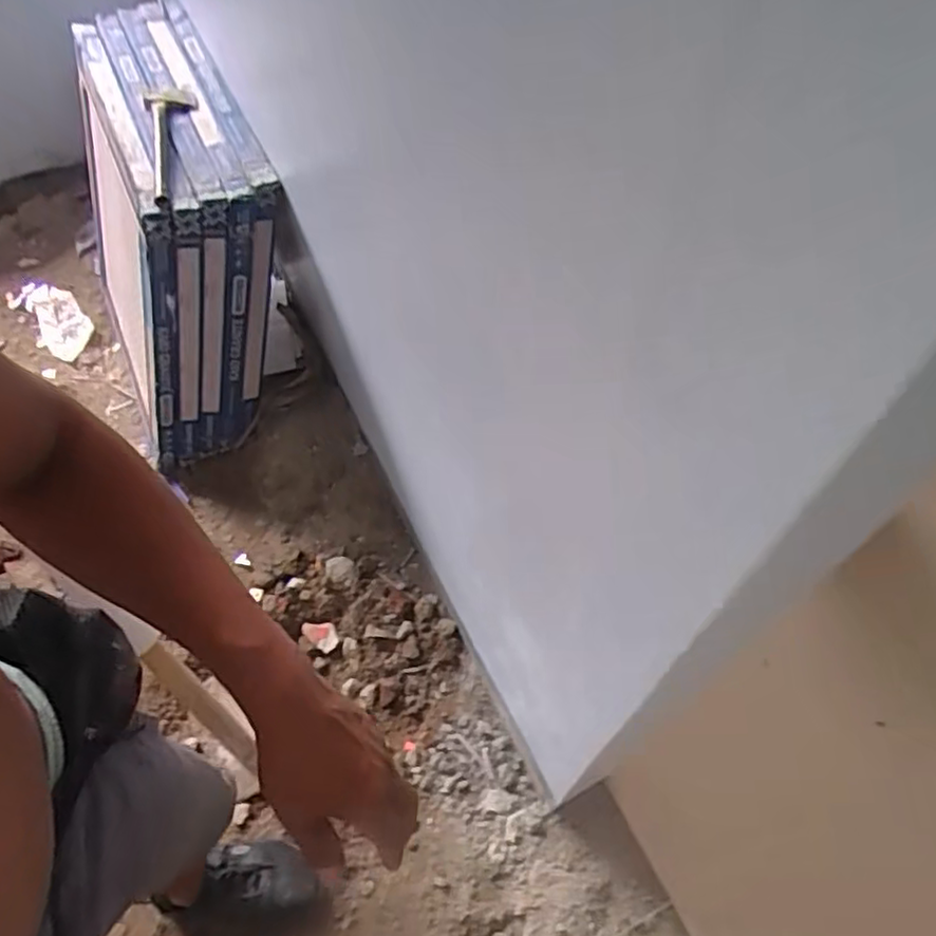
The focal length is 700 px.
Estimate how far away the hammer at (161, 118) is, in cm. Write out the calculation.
Edge pixels: (152, 90), (165, 206)
Real span parallel to the image plane ≈ 17.2 cm
Span in pixels = √((165 − 152)² + (206 − 90)²) = 117 px
Distance = focal length × real span ÷ span in pixels = 700 × 17.2 ÷ 117 = 102.9 cm
